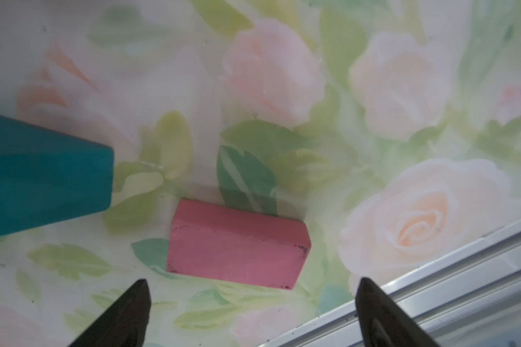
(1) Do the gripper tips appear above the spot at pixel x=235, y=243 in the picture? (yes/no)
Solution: No
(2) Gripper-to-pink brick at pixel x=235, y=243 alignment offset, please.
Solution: Left 0.9cm, up 1.1cm
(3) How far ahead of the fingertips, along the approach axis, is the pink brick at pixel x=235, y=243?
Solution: 1.4cm
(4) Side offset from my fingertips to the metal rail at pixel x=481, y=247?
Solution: Right 12.2cm
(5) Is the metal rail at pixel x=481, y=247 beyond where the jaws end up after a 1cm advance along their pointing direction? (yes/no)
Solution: Yes
